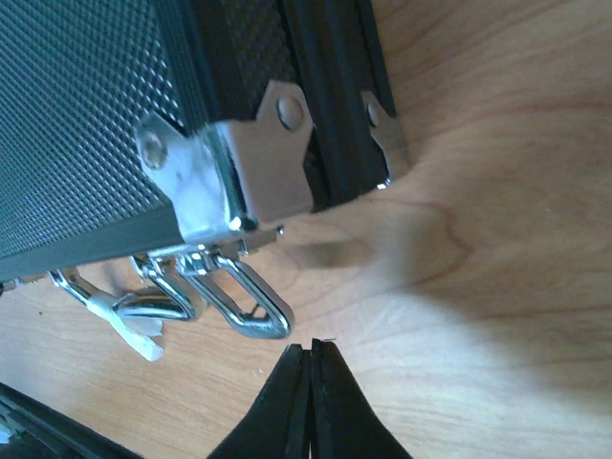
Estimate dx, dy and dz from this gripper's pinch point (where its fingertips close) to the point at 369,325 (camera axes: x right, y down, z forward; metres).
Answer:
(0.019, -0.003, 0.025)

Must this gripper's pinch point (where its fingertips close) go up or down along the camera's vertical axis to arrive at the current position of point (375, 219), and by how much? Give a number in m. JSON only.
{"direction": "up", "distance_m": 0.037}

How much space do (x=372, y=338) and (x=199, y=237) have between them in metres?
0.081

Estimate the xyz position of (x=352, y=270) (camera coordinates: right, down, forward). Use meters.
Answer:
(0.015, 0.013, 0.119)

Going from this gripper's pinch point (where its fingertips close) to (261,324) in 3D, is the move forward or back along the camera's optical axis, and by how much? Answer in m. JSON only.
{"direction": "forward", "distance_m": 0.023}

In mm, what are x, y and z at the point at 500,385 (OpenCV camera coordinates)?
(52, 42, 100)

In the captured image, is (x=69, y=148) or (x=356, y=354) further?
(x=356, y=354)

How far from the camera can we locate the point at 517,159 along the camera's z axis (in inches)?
3.35

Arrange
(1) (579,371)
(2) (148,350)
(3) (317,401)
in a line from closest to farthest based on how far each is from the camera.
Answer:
(3) (317,401) → (1) (579,371) → (2) (148,350)

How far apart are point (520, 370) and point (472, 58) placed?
78mm

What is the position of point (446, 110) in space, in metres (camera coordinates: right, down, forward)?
(0.034, -0.029, 0.092)

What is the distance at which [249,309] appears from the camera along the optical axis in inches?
6.05

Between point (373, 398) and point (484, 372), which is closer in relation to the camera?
point (484, 372)

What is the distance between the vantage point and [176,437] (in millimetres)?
222

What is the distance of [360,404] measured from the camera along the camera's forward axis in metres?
0.061

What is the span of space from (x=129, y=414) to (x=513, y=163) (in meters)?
0.280

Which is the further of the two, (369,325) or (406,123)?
(369,325)

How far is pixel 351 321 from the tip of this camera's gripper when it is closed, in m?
0.032

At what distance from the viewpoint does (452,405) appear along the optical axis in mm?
110

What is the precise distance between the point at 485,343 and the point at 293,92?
82 mm

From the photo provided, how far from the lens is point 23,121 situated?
8.8 centimetres

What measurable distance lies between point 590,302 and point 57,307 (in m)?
0.334

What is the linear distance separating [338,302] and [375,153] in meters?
0.060

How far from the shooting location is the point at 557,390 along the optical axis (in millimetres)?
92

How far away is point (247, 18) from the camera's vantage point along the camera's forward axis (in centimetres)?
5.7

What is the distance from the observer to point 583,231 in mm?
81

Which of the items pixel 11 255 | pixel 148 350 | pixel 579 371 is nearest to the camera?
pixel 579 371
